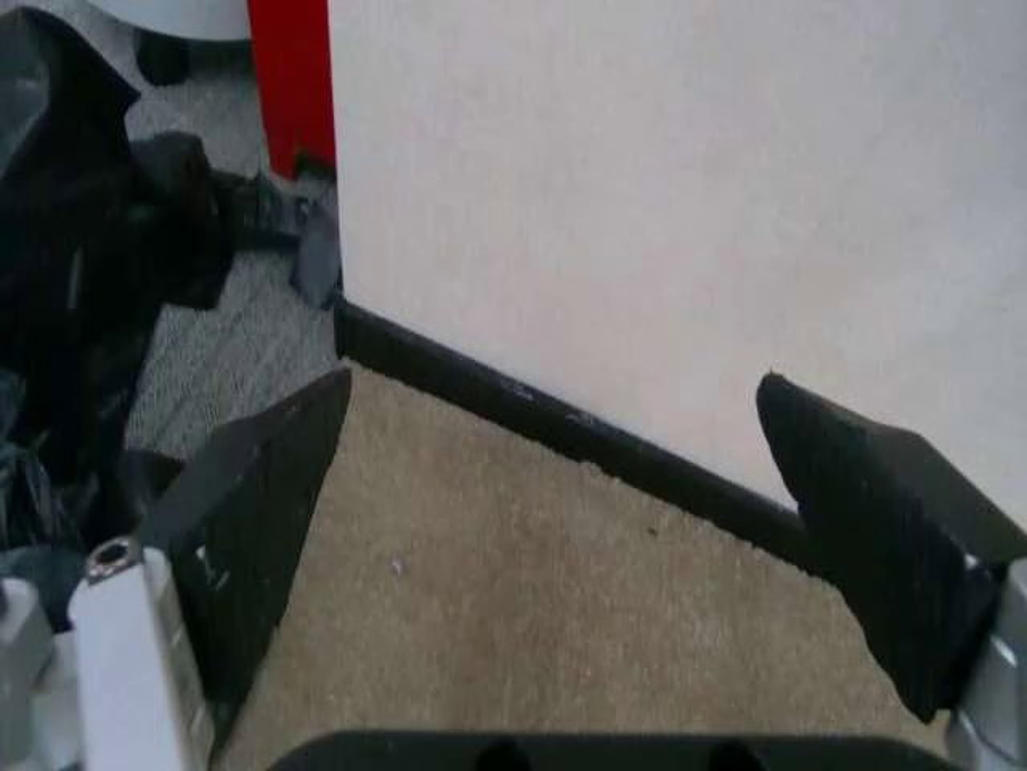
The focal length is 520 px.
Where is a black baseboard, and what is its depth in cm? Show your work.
Pixel: (373, 341)
Endpoints: (335, 325), (806, 542)
Apparent size = √((806 - 335)² + (542 - 325)²) = 519 px
Physical size ≈ 47.4 cm
Distance = focal length × physical size / apparent size = 520 × 47.4 / 519 = 47.5 cm
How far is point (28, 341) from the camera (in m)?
0.350
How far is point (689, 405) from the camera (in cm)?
43.6
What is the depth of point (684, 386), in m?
0.427
